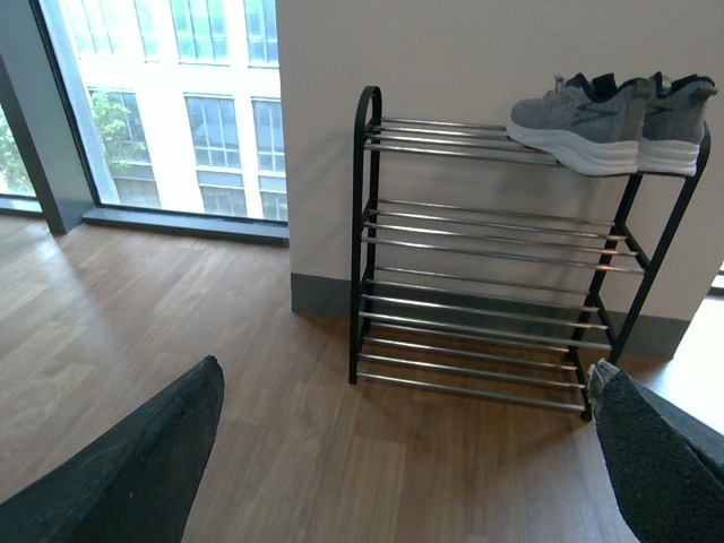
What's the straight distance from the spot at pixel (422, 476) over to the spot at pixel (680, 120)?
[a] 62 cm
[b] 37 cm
a
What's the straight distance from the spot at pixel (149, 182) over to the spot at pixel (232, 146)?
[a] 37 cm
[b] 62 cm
a
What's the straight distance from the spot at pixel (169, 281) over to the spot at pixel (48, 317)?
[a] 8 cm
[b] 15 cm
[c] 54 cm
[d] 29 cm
d
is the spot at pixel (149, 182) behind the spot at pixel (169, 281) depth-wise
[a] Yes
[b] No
a
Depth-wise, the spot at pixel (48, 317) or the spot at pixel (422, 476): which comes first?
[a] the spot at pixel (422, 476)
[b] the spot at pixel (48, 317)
a
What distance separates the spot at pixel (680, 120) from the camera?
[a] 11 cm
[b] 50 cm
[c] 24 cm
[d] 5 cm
b
